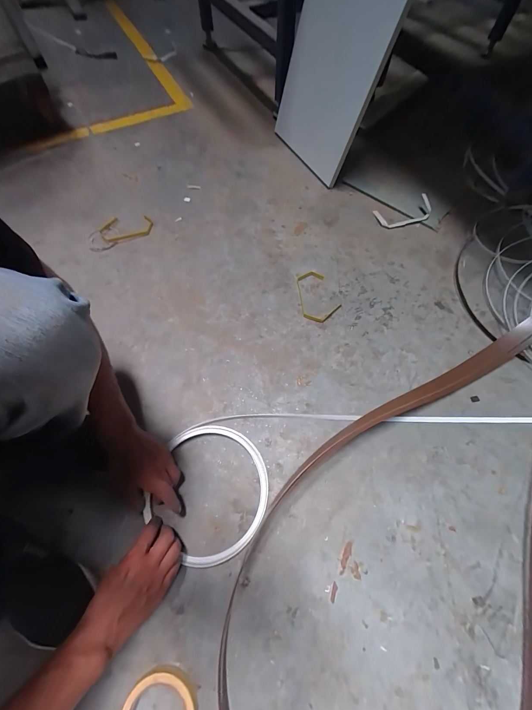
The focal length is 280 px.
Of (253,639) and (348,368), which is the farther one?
(348,368)

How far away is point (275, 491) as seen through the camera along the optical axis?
1.671 feet

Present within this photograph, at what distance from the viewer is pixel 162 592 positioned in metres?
0.396

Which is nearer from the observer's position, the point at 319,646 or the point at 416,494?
the point at 319,646

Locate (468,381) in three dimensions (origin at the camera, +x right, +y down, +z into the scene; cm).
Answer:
(42.6, 5.5, 59.5)

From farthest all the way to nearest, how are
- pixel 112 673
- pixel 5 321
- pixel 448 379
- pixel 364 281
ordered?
pixel 364 281 > pixel 448 379 > pixel 112 673 > pixel 5 321

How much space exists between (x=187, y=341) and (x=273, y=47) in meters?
1.200

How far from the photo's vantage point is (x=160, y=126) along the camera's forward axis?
1139mm

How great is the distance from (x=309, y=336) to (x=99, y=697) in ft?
2.189

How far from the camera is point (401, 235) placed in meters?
0.799

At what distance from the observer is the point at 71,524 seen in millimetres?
465

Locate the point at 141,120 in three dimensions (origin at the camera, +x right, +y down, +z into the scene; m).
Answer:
(-0.505, -0.949, 1.146)

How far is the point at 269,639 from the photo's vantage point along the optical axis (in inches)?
16.51

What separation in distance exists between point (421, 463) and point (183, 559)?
0.447 m

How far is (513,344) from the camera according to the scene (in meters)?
0.616

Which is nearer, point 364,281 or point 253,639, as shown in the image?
point 253,639

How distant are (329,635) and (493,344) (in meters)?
0.636

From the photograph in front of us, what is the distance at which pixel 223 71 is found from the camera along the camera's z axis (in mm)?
1404

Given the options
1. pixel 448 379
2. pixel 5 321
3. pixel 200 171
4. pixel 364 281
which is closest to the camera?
pixel 5 321

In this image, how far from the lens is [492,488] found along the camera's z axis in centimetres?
50.9

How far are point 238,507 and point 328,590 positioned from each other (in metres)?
0.186

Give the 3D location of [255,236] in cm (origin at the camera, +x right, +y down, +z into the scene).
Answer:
(-3.1, -33.5, 80.0)

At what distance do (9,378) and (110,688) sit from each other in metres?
0.497
